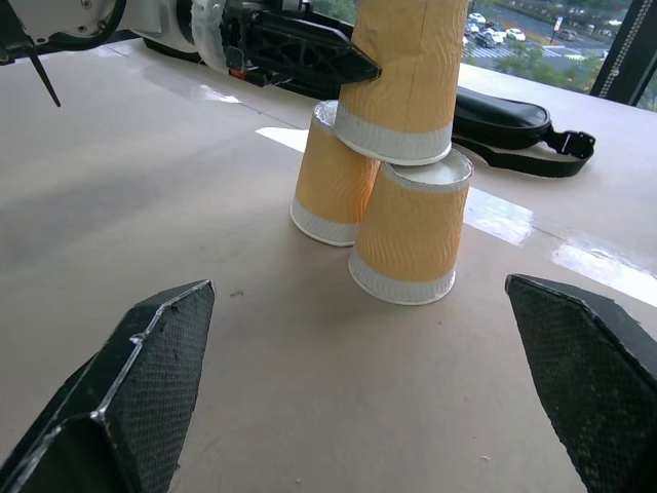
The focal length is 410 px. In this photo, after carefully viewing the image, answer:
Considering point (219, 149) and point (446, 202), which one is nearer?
point (446, 202)

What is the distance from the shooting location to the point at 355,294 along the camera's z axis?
0.857ft

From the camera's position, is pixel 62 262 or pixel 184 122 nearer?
pixel 62 262

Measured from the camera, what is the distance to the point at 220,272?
27.0 cm

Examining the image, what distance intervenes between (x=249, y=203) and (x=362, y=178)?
0.111 m

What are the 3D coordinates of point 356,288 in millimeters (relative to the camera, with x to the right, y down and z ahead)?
(22, 27, 265)

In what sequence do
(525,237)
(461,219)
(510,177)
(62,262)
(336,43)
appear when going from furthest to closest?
(510,177) > (525,237) > (62,262) > (461,219) > (336,43)

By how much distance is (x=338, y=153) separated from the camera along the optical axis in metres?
0.252

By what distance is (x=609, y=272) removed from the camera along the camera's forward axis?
11.14 inches

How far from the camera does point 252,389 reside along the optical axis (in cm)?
20.6

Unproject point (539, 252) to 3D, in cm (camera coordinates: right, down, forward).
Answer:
(16.2, 0.4, 30.0)

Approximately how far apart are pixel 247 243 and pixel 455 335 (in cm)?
15.4

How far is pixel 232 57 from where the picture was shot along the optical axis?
22.6 centimetres

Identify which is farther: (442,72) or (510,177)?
(510,177)

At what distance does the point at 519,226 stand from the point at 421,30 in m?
0.196

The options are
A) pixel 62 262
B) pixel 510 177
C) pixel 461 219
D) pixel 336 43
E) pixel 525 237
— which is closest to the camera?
pixel 336 43

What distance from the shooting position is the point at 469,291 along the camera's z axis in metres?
0.267

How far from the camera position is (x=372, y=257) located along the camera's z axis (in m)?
0.252

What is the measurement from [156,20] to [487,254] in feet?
0.914

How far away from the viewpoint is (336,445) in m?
0.187

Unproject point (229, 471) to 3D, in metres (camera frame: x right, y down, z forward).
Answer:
(-0.041, 0.099, 0.176)

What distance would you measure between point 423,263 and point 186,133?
30.3cm

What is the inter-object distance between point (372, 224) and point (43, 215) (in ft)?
0.826
